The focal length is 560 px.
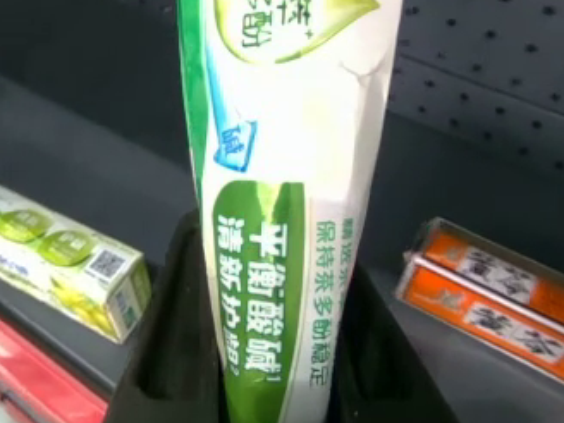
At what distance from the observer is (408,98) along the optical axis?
0.44m

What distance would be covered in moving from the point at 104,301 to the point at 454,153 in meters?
0.28

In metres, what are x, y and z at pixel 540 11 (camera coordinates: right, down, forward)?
(0.148, -0.115, 0.350)

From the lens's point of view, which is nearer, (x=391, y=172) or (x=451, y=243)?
(x=451, y=243)

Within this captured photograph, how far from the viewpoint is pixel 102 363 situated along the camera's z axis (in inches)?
13.44

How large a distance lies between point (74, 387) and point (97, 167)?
16.9cm

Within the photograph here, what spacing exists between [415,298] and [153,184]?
0.660ft

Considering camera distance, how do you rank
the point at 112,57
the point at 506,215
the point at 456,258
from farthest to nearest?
1. the point at 112,57
2. the point at 506,215
3. the point at 456,258

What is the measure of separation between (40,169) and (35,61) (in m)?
0.13

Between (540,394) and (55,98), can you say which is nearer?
(540,394)

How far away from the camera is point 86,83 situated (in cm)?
47.9

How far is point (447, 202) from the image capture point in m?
0.41

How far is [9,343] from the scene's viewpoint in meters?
0.37

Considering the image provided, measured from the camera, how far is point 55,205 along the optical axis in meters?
0.41

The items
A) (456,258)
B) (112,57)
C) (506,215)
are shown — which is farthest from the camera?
(112,57)

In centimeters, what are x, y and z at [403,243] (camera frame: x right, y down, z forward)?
(8.2, 2.2, 39.6)

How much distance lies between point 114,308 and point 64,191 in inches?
5.61

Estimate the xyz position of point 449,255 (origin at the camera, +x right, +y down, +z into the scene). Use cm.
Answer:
(9.1, 2.5, 32.2)

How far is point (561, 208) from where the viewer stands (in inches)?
16.07

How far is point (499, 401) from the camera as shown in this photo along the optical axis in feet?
1.07

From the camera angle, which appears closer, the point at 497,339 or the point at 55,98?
the point at 497,339

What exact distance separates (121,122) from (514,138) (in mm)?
295

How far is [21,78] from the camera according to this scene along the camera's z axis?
488 mm
